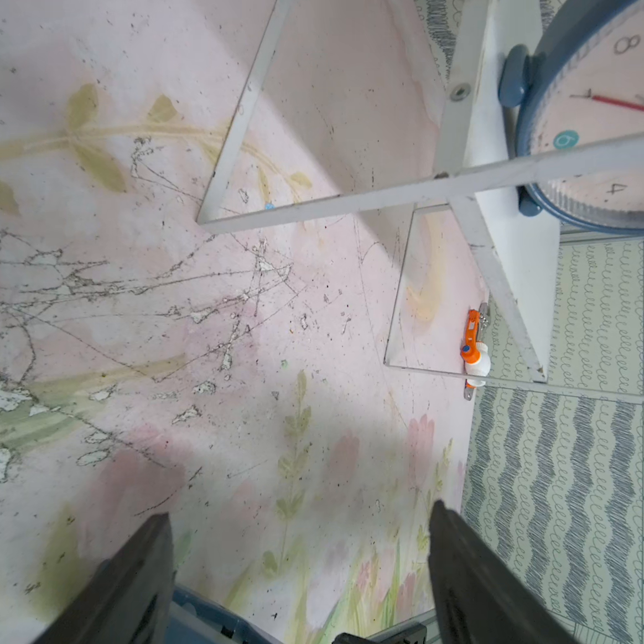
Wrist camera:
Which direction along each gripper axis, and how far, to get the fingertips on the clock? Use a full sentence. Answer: The TCP reaches the clock after a tool-frame translation of 13.0 cm right, 10.6 cm up and 11.3 cm forward.
